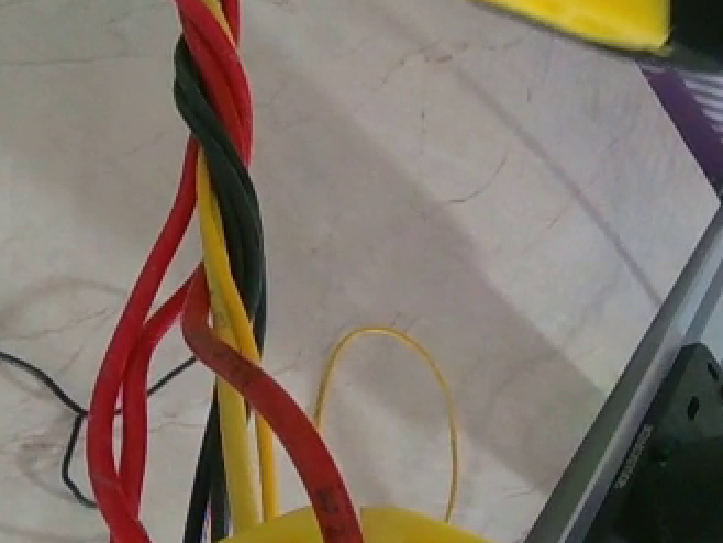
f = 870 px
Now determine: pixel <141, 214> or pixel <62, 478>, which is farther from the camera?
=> pixel <141, 214>
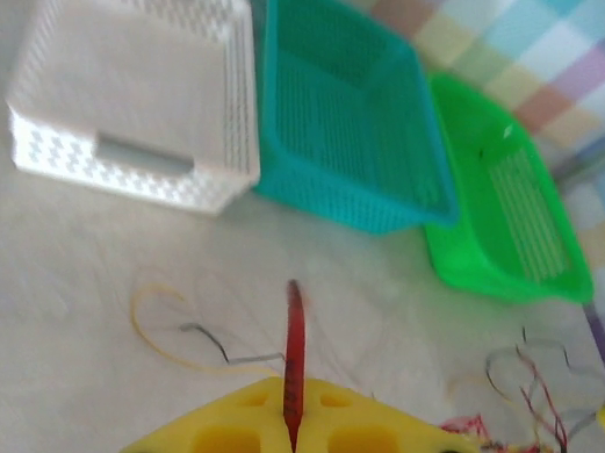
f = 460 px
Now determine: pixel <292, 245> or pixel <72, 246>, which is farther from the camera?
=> pixel <292, 245>
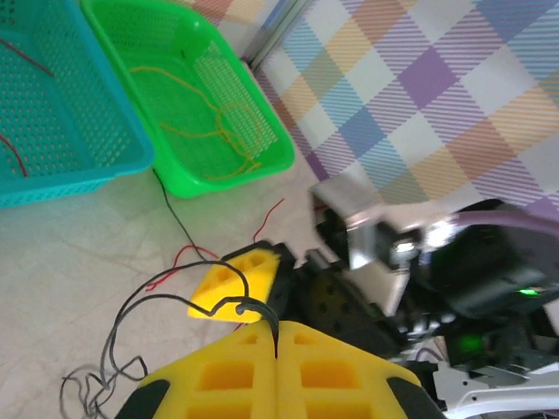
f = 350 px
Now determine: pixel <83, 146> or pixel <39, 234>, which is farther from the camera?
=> pixel <83, 146>
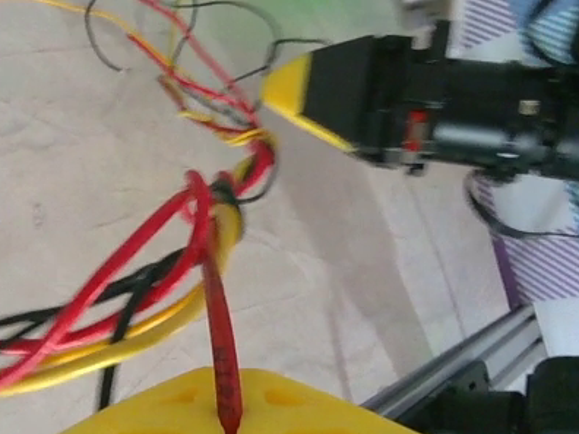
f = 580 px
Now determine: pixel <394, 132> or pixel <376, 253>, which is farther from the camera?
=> pixel <376, 253>
